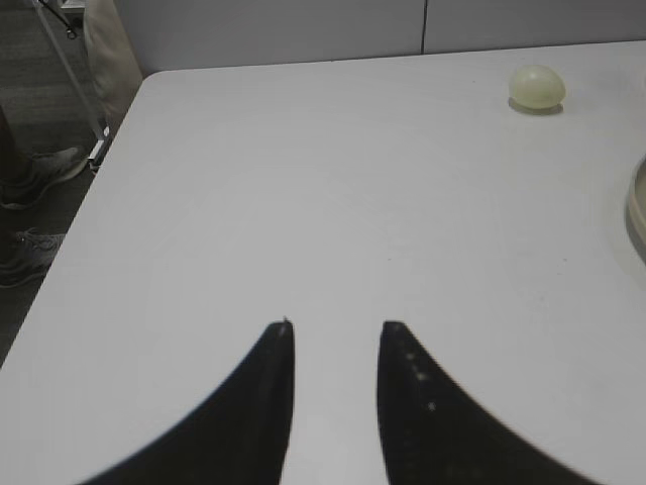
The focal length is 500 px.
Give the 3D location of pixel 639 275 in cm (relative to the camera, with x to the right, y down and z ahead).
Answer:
(24.2, 3.8, 38.3)

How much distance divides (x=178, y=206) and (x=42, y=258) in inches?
45.64

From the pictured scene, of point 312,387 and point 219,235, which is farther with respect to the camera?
point 219,235

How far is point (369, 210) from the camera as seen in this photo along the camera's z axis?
456 mm

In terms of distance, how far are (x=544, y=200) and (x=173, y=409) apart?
0.352 m

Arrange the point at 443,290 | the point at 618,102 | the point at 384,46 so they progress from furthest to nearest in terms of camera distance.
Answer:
the point at 384,46 → the point at 618,102 → the point at 443,290

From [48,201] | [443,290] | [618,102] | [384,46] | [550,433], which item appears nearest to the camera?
[550,433]

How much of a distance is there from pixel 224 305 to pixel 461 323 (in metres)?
0.184

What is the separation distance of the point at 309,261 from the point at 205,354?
0.113 metres

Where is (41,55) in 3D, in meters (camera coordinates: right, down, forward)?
(-1.306, -0.794, 2.328)

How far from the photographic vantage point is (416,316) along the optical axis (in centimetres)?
37.4

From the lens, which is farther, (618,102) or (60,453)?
(618,102)

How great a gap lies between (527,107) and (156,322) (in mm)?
435

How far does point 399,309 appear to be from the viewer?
380 millimetres

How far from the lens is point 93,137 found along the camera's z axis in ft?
6.049

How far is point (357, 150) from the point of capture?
20.45 inches

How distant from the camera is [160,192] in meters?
0.498

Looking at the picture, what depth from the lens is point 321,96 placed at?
1.971 ft

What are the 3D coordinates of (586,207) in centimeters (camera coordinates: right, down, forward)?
(23.0, -1.6, 43.7)

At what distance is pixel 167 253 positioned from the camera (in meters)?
0.442

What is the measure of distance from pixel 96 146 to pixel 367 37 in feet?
4.517

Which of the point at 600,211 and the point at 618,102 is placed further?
the point at 618,102

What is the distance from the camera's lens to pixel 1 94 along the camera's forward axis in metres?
2.120
